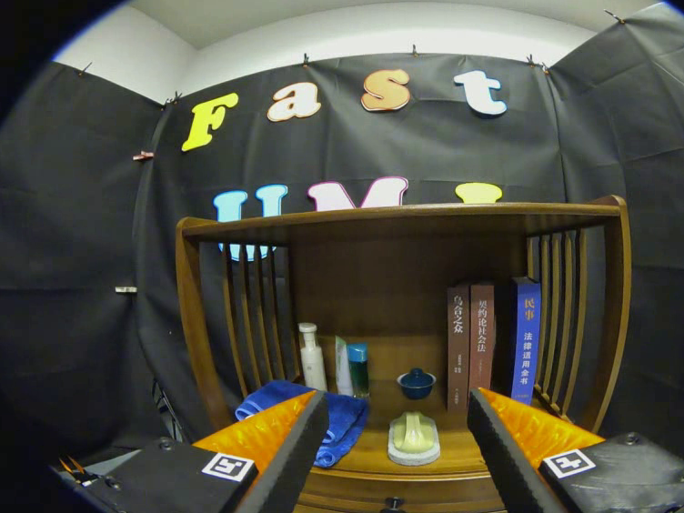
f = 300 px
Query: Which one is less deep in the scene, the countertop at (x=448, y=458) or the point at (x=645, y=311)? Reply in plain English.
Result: Of the countertop at (x=448, y=458) and the point at (x=645, y=311), the lower depth value goes to the countertop at (x=448, y=458).
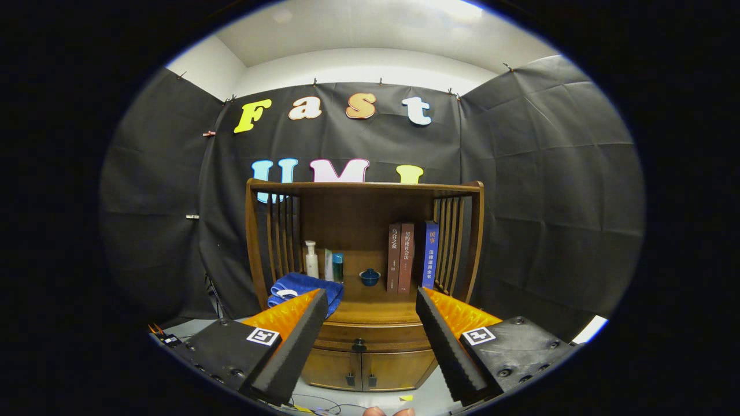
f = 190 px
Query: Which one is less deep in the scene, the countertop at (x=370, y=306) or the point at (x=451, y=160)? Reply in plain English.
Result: Of the countertop at (x=370, y=306) and the point at (x=451, y=160), the lower depth value goes to the countertop at (x=370, y=306).
